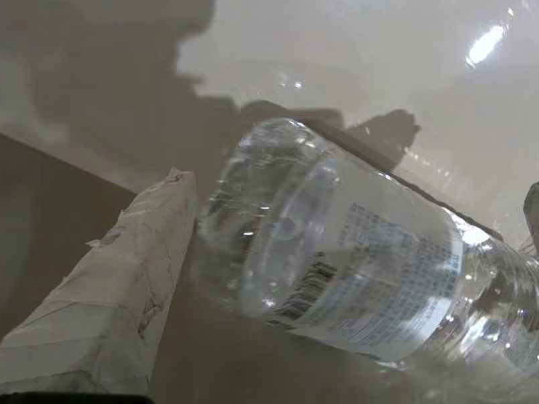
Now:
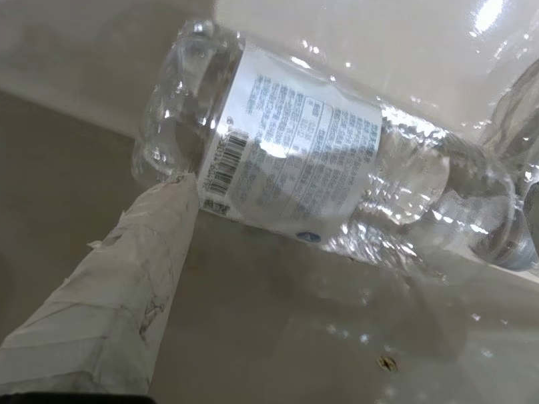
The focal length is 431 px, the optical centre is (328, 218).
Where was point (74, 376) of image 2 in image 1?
on the gripper
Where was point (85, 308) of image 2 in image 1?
on the gripper
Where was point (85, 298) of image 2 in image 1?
on the gripper
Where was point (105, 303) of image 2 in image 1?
on the gripper
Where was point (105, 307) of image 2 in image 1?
on the gripper
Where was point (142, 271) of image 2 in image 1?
on the gripper
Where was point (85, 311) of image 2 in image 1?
on the gripper
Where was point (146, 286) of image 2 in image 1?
on the gripper
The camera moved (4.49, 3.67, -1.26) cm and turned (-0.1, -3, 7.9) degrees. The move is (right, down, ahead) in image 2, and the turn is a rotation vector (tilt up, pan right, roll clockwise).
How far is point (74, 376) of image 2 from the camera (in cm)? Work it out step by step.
In image 1: it moves with the camera, so can't triangulate
Depth ≈ 6.4 cm
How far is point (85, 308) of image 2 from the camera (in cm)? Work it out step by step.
In image 1: it moves with the camera, so can't triangulate
Depth ≈ 7.4 cm
